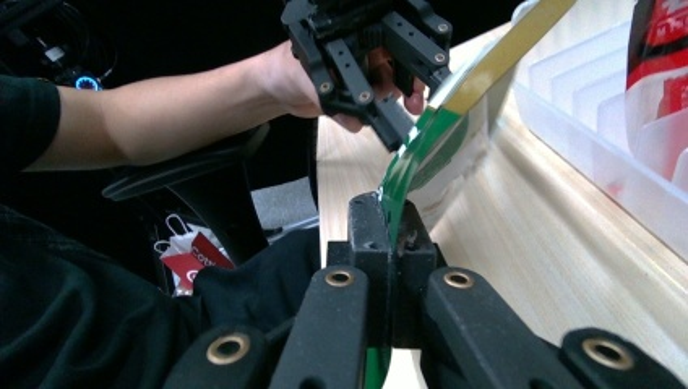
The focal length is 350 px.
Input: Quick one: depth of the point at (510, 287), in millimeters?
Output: 203 mm.
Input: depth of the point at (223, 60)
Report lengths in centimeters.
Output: 105.5 cm.
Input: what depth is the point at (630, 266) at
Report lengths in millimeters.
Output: 184 mm.
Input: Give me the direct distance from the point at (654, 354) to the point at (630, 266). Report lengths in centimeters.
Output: 4.6 cm.
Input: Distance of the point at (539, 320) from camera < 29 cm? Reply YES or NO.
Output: YES.
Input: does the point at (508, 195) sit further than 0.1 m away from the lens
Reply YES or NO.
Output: YES.
